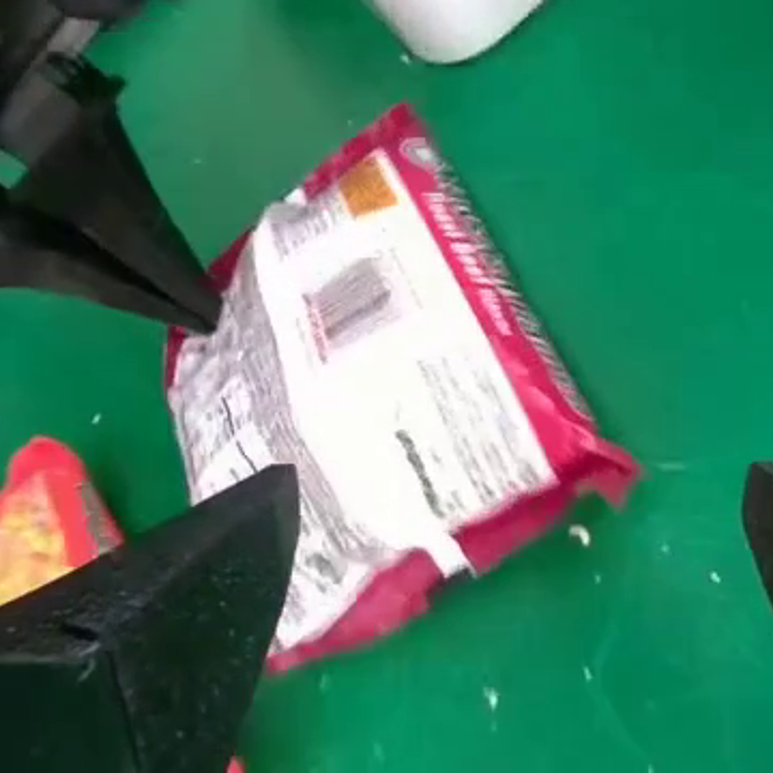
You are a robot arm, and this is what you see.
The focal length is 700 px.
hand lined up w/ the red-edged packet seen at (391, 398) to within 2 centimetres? Nope
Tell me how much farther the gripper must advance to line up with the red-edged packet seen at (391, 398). 6.4 centimetres.
